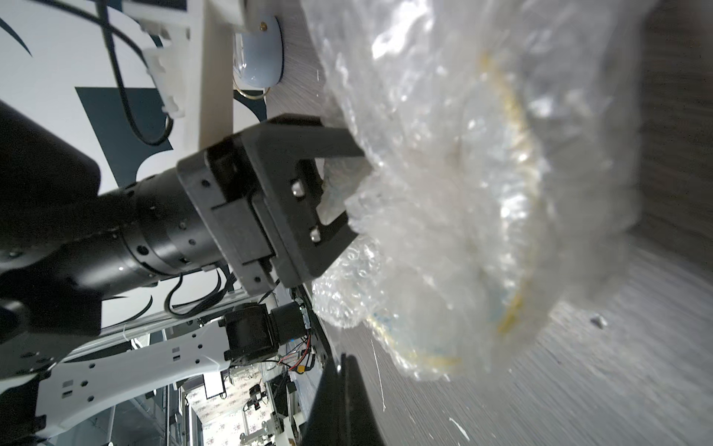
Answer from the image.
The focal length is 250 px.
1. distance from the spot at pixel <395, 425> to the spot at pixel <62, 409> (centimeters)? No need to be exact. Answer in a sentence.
It comes to 37 centimetres.
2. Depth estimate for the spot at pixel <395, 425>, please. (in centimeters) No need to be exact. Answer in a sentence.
The camera is 26 centimetres from the spot at pixel <395, 425>.
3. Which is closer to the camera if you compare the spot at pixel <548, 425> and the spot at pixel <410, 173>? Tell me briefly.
Looks like the spot at pixel <410, 173>.
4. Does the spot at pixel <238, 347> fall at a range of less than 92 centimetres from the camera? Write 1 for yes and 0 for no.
1
